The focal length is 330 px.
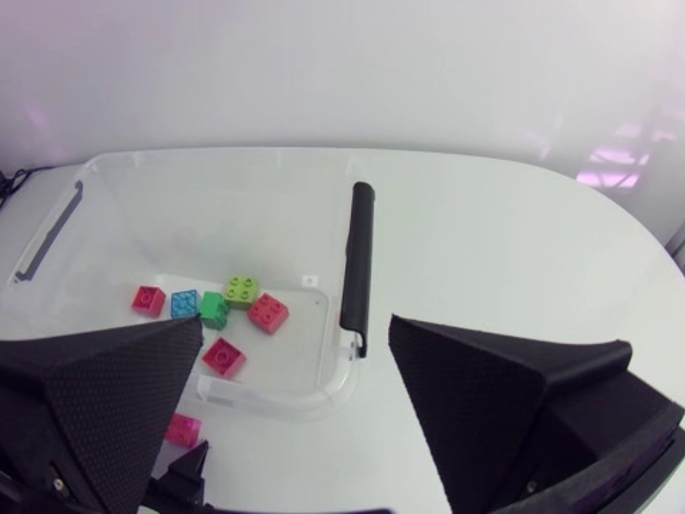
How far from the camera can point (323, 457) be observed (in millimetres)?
265

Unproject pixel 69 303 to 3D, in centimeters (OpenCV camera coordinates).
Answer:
(-26.1, 5.0, 23.0)

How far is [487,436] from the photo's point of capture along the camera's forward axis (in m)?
0.058

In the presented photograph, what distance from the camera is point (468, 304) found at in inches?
14.37

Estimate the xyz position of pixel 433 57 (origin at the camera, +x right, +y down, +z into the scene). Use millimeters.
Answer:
(147, -295, 412)

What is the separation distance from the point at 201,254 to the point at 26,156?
2.331ft

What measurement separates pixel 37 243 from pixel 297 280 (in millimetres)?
283

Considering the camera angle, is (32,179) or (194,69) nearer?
(194,69)

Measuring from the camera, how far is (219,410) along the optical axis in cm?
28.6

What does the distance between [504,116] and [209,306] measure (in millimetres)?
548

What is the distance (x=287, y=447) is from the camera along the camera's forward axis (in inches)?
10.60

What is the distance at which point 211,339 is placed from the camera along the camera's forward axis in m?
0.330

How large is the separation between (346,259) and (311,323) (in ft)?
0.604

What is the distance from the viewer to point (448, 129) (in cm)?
51.5

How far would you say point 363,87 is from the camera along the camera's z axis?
18.11 inches

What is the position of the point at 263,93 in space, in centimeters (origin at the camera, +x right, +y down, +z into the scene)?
(-12.2, -26.4, 46.6)

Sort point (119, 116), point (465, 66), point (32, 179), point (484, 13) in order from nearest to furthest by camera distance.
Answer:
point (484, 13) → point (465, 66) → point (119, 116) → point (32, 179)

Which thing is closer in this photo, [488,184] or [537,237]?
[537,237]

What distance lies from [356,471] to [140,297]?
0.997ft

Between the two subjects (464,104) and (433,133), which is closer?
(464,104)

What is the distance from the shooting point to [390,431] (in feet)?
0.924

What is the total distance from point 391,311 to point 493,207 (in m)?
0.246

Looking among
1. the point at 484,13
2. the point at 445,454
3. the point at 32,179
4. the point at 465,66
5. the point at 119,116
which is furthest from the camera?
the point at 32,179
